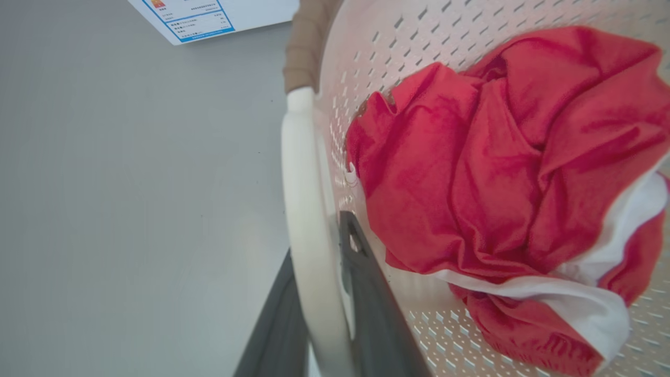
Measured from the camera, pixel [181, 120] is 212 millimetres away.
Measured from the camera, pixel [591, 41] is 144 millimetres away.
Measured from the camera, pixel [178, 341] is 222 millimetres away.
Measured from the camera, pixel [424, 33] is 137 millimetres away.
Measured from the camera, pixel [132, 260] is 216 millimetres away.
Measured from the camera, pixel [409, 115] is 184 millimetres away.
